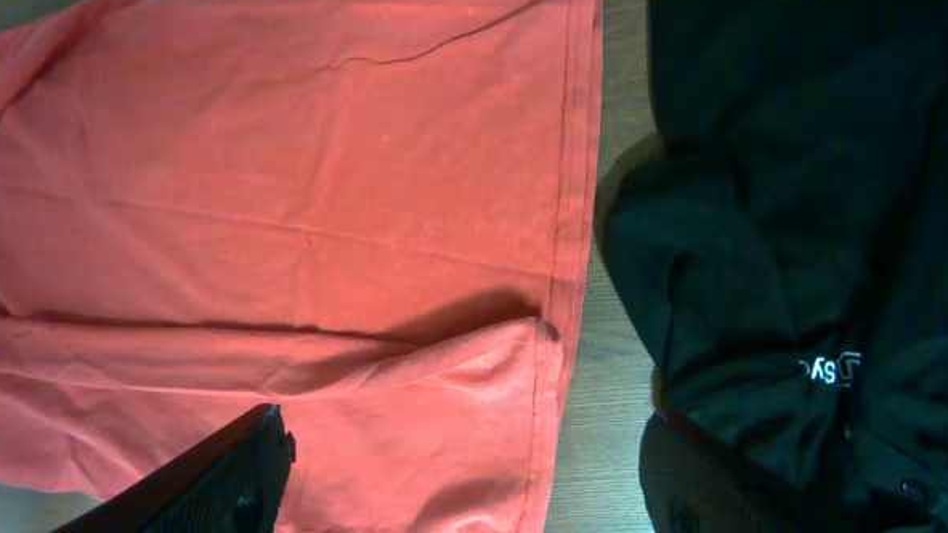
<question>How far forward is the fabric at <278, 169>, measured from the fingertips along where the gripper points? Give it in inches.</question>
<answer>~9.8 in</answer>
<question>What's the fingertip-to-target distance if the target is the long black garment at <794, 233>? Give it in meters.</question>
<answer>~0.255 m</answer>
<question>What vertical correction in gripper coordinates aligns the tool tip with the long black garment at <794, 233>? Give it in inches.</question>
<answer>1.5 in down</answer>
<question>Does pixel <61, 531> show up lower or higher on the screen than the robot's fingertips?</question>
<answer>lower</answer>
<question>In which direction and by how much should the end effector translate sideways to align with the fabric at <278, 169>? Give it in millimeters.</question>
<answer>121 mm left</answer>
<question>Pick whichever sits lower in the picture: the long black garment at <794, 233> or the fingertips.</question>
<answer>the fingertips</answer>
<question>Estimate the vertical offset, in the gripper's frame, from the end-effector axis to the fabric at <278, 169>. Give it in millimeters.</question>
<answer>25 mm down</answer>
